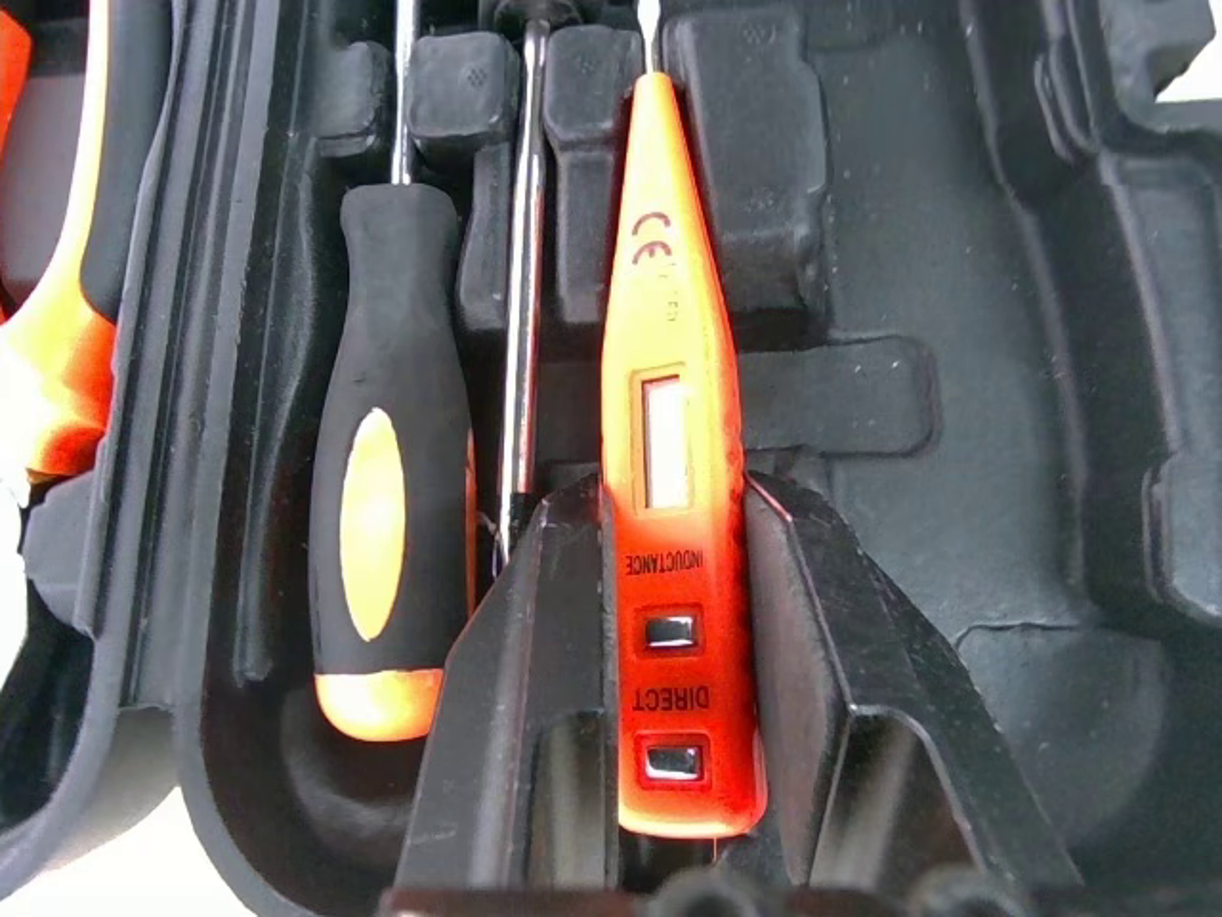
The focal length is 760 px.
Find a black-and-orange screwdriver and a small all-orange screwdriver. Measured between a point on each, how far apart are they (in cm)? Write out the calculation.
Black-and-orange screwdriver: pixel (380, 514), depth ≈ 10.5 cm
Small all-orange screwdriver: pixel (669, 459), depth ≈ 9.4 cm
Difference across the image ≈ 4.0 cm
Depth difference = 10.5 - 9.4 = 1.1 cm
Distance = √(difference across the image² + depth difference²) = √(4.0² + 1.1²) = 4.1 cm
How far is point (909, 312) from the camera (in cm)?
12.0
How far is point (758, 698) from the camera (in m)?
0.08
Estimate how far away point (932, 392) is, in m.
0.12
